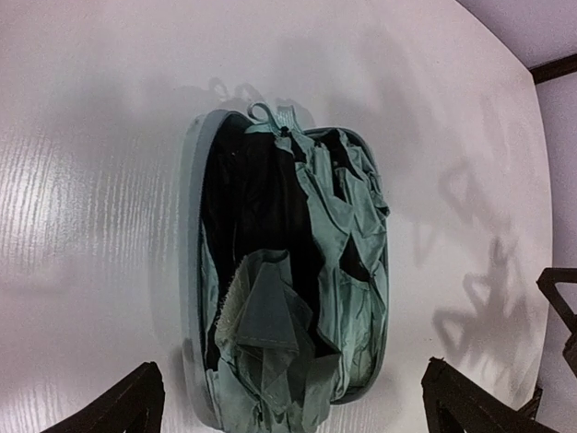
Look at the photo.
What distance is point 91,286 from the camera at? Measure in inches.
about 6.3in

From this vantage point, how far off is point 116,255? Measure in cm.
about 16.9cm

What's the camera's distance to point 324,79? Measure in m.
about 0.245m

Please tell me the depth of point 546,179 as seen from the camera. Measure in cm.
about 47.8cm

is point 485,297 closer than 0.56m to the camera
yep

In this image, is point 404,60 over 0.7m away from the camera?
nope

